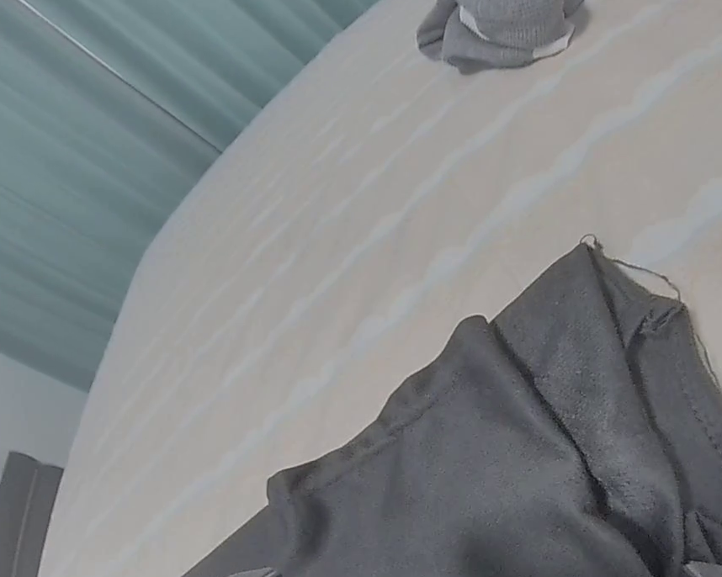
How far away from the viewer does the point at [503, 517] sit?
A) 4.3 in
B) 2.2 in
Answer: A
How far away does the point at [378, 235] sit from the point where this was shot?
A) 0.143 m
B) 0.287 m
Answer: B
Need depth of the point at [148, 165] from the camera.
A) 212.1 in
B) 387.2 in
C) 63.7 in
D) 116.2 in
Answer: C
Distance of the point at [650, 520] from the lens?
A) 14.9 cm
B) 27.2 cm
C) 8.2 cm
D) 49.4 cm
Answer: C
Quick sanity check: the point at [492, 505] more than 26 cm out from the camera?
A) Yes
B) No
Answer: B
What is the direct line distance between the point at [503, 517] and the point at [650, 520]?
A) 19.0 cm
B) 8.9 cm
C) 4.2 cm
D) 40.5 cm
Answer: C
